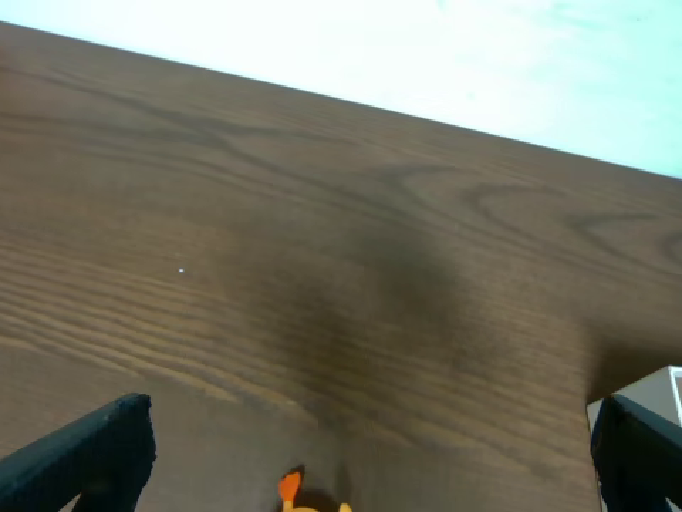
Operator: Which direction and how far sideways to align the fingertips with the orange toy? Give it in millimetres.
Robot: From here, 54mm to the left.
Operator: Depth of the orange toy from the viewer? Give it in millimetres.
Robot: 313mm.
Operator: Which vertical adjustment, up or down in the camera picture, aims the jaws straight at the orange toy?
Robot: Down.
